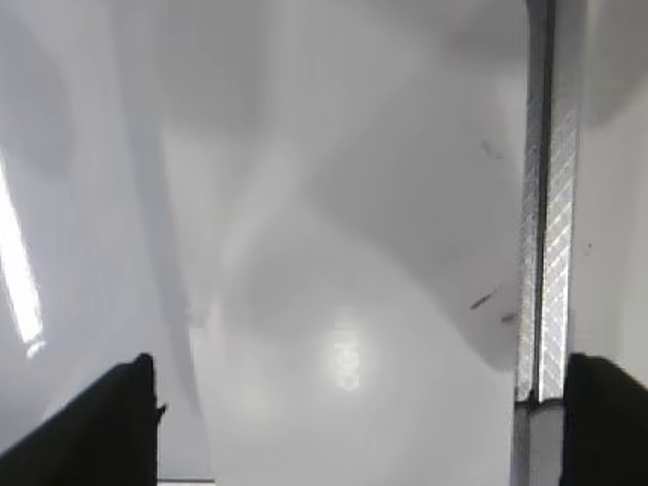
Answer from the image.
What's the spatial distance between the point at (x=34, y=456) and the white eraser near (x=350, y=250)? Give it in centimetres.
6
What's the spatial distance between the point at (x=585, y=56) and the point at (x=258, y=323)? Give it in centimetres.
8
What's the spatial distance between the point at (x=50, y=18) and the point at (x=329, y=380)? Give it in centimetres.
9
